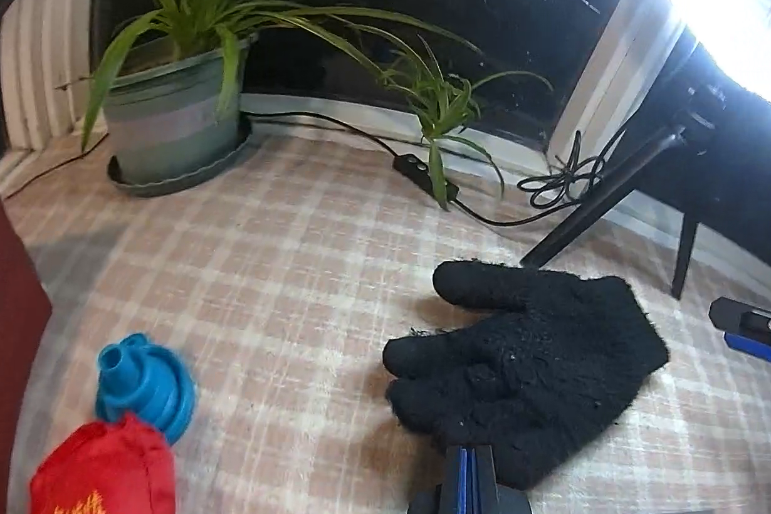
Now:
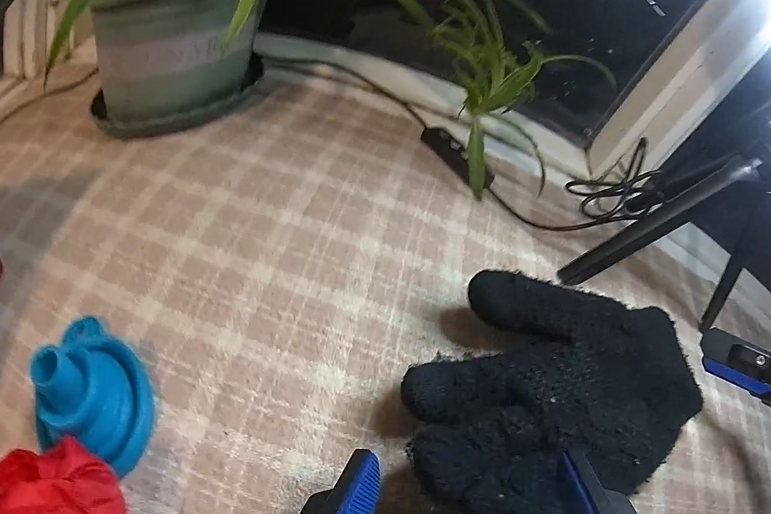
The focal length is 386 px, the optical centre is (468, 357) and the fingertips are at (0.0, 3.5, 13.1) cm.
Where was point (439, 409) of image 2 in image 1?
[413, 369]
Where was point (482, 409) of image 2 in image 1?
[451, 368]
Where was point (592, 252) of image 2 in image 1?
[548, 237]
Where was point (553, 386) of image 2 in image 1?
[513, 346]
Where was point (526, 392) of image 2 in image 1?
[488, 352]
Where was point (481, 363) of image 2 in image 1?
[450, 335]
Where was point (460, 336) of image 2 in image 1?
[434, 319]
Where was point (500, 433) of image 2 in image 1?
[466, 384]
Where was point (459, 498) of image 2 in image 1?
[428, 427]
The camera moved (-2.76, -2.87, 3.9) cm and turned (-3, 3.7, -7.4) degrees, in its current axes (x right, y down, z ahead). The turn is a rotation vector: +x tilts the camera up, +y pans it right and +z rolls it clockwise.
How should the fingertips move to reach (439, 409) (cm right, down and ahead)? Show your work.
In image 1: (413, 369)
Lens distortion: small
Corrected for the turn = (413, 369) rotated by (3, -3.7, 7.4) degrees = (388, 340)
Parallax in y = 340 - 409 = -69 px
Pixels from centre = 340 - 357 = -17 px
Depth = (focal length × move down - pixels from centre × move ahead) / parallax = (386 × (-2.87) - (-17) × 3.9) / (-69) = (-1107.82 - (-66.3)) / (-69) = -1041.52 / (-69) = 15.1 cm
Right of the camera = (x - centre x) × depth / focal length = (439 - 468) × 15.1 / 386 = -1.1 cm
Down from the camera = (y - centre y) × depth / focal length = (409 - 357) × 15.1 / 386 = 2.0 cm
From the fingertips = (right, down, depth) - fingertips = (-1.1, 2.0, 15.1) - (0.0, 3.5, 13.1) = (-1.1, -1.5, 2.0) cm
Would the fingertips close on that exact spot? no
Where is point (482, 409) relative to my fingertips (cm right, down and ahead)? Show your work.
In image 1: (451, 368)
Lens distortion: small
Corrected for the turn = (451, 368) rotated by (3, -3.7, 7.4) degrees = (426, 344)
Parallax in y = 344 - 409 = -65 px
Pixels from centre = 344 - 357 = -13 px
Depth = (focal length × move down - pixels from centre × move ahead) / parallax = (386 × (-2.87) - (-13) × 3.9) / (-65) = (-1107.82 - (-50.7)) / (-65) = -1057.12 / (-65) = 16.3 cm
Right of the camera = (x - centre x) × depth / focal length = (482 - 468) × 16.3 / 386 = 0.6 cm
Down from the camera = (y - centre y) × depth / focal length = (409 - 357) × 16.3 / 386 = 2.2 cm
From the fingertips = (right, down, depth) - fingertips = (0.6, 2.2, 16.3) - (0.0, 3.5, 13.1) = (0.6, -1.3, 3.2) cm
Would the fingertips close on that exact spot? no
